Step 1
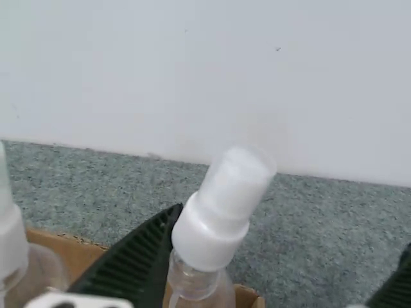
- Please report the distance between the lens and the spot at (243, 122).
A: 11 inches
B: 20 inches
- A
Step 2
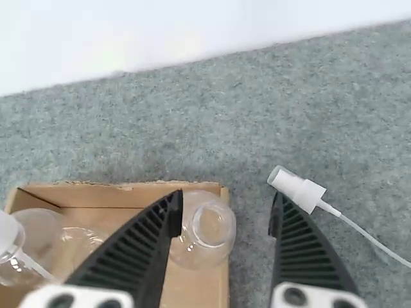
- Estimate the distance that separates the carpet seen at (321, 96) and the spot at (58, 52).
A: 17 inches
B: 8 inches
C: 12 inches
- C
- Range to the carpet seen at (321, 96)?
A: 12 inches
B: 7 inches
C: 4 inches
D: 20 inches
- A
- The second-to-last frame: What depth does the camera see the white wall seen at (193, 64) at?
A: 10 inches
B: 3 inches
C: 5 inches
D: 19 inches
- A
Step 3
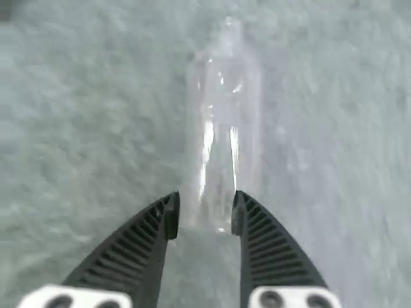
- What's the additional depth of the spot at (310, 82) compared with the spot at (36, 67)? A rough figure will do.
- 2 inches
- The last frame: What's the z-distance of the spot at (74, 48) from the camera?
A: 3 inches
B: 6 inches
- B
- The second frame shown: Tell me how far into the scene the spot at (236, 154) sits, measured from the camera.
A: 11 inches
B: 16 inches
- A
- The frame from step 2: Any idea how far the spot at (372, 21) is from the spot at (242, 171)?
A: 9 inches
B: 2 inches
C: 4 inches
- A
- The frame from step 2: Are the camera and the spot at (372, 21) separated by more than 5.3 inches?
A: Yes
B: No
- A
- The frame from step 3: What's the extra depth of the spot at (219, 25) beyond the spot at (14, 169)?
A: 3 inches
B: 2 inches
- B
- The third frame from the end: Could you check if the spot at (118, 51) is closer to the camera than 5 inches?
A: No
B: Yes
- A
